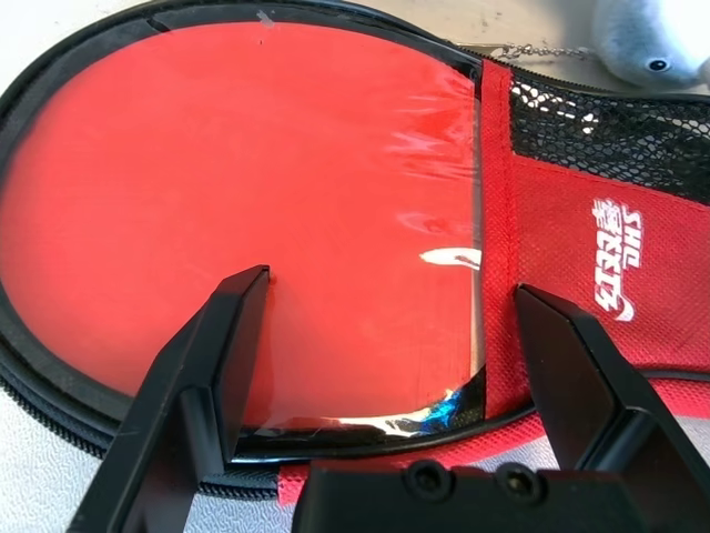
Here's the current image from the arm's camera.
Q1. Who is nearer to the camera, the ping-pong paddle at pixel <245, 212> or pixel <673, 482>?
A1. Pixel <673, 482> is the nearer one.

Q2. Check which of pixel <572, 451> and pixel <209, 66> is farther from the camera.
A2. I'd go with pixel <209, 66>.

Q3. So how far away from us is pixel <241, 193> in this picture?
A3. Roughly 129 mm.

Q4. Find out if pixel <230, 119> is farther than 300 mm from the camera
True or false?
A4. False

